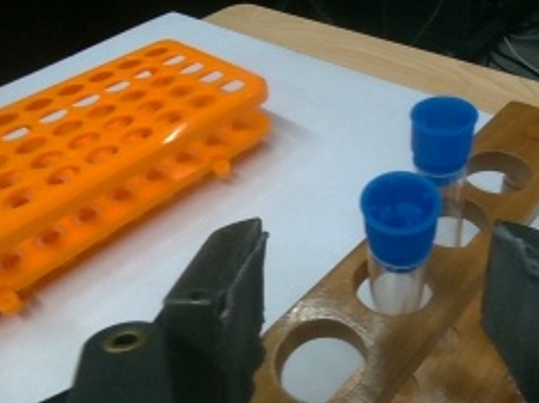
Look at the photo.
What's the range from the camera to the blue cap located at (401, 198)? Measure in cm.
From the viewpoint of this photo, the blue cap located at (401, 198) is 9.8 cm away.
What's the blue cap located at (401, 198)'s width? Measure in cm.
The true width of the blue cap located at (401, 198) is 1.5 cm.
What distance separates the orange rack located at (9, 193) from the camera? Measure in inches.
The orange rack located at (9, 193) has a depth from the camera of 9.4 in.
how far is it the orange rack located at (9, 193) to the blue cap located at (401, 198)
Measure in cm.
A string stretched from the orange rack located at (9, 193) to the blue cap located at (401, 198) would measure 22.6 cm.
